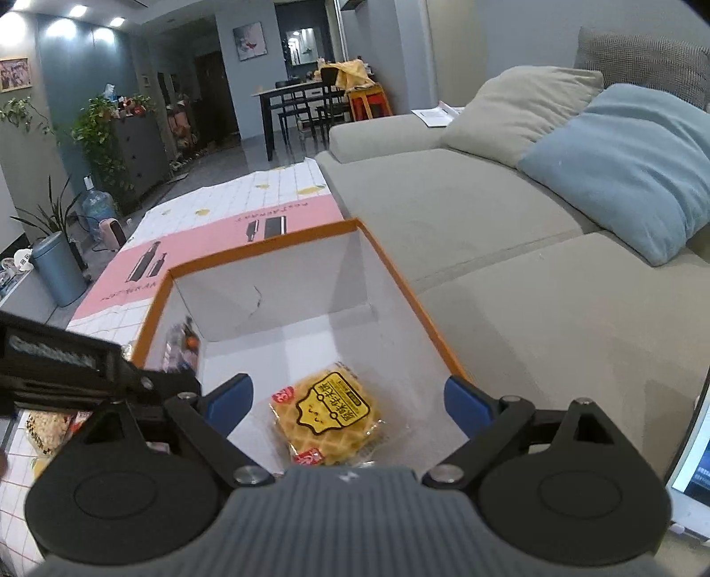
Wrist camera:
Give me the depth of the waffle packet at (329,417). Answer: It's roughly 0.25m from the lens.
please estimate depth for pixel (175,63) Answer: I'd say 3.88m.
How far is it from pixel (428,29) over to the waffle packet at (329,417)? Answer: ~2.79m
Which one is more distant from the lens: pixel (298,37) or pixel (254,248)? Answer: I'd go with pixel (298,37).
